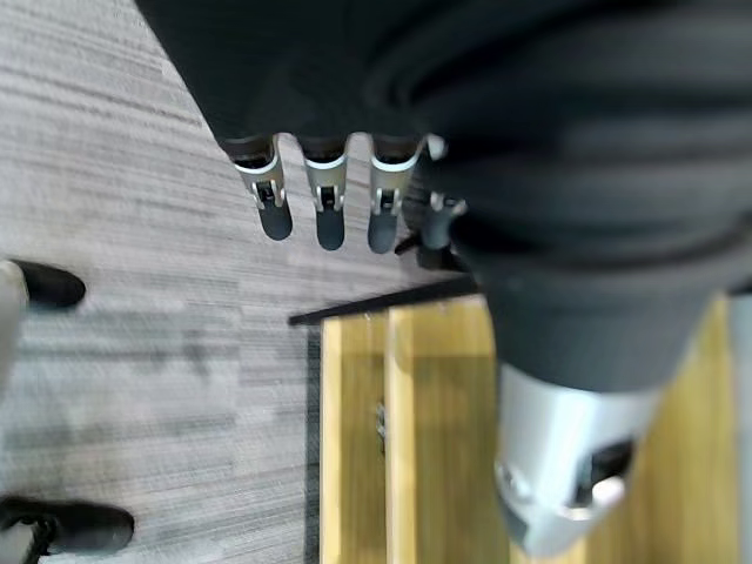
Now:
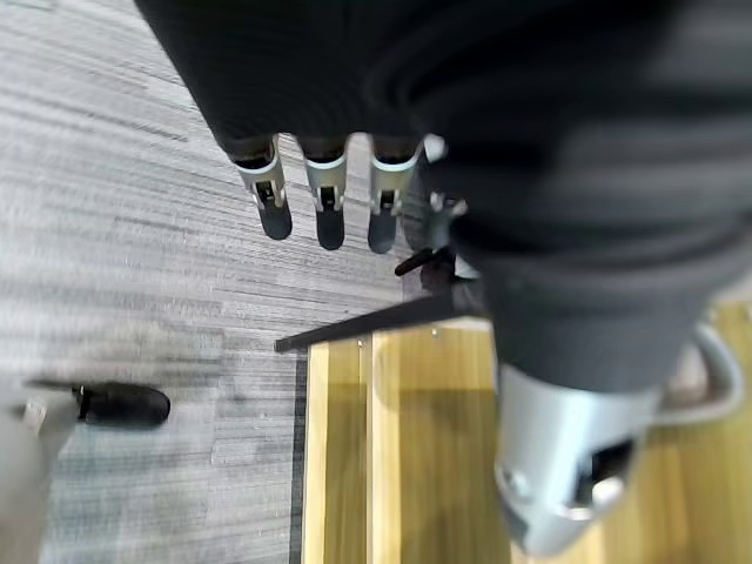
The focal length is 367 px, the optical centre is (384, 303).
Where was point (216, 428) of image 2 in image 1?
[236, 392]
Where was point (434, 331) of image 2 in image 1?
[441, 306]
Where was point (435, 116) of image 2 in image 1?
on the gripper
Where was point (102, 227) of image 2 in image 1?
[126, 211]
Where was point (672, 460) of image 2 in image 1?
hidden
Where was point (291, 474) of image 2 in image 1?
[304, 434]
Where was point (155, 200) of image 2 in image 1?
[174, 184]
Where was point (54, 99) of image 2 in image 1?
[72, 82]
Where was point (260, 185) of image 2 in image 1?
on the gripper
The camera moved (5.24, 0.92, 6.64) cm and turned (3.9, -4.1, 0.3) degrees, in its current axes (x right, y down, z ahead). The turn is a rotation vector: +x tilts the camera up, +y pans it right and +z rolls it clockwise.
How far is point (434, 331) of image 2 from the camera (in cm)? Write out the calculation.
Match in image 1: (441, 306)
Lens distortion: small
Corrected for the turn = (441, 306) rotated by (-3.9, 4.1, -0.3) degrees = (469, 331)
Parallax in x = 469 - 434 = 35 px
Pixels from centre = 469 - 384 = 85 px
Depth = (focal length × move right - pixels from centre × move ahead) / parallax = (367 × 5.24 - 85 × 6.64) / 35 = (1923.08 - 564.4) / 35 = 1358.68 / 35 = 38.8 cm
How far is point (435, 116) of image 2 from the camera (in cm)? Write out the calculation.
Match in image 1: it moves with the camera, so can't triangulate
Depth ≈ 6.2 cm
